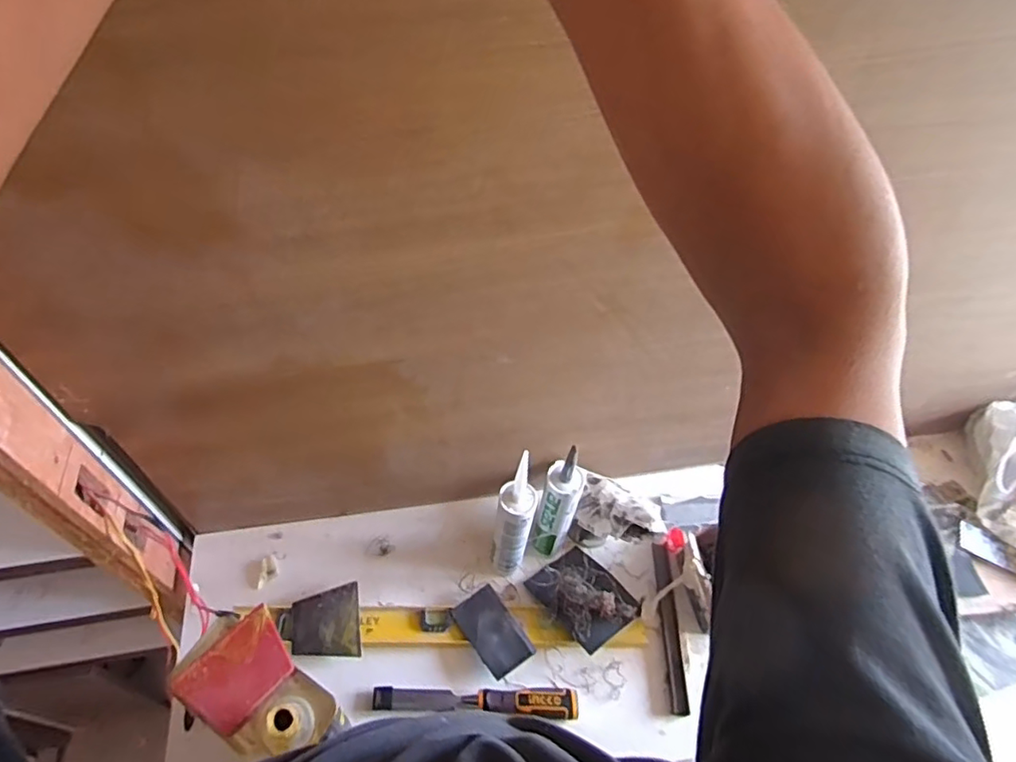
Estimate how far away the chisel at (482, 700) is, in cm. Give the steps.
Endpoints: (372, 702), (578, 704)
Physical size ~ 27.5 cm
Size in the image = sqrt((578 - 372)**2 + (704 - 702)**2) = 206 px
Focal length ~ 580 px
Distance from the camera = focal length * physical size / size in the image = 580 * 27.5 / 206 = 77.4 cm
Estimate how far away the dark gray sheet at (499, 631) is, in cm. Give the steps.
Endpoints: (467, 597), (518, 666)
Physical size ~ 12.2 cm
Size in the image = sqrt((518 - 467)**2 + (666 - 597)**2) = 86 px
Distance from the camera = focal length * physical size / size in the image = 580 * 12.2 / 86 = 82.3 cm
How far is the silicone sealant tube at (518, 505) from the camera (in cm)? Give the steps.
Endpoints: (529, 453), (499, 574)
Physical size ~ 16.9 cm
Size in the image = sqrt((529 - 499)**2 + (574 - 453)**2) = 125 px
Distance from the camera = focal length * physical size / size in the image = 580 * 16.9 / 125 = 78.4 cm
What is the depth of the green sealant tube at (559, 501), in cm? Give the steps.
Endpoints: (574, 445), (547, 557)
Physical size ~ 16.3 cm
Size in the image = sqrt((574 - 547)**2 + (557 - 445)**2) = 115 px
Distance from the camera = focal length * physical size / size in the image = 580 * 16.3 / 115 = 82.2 cm
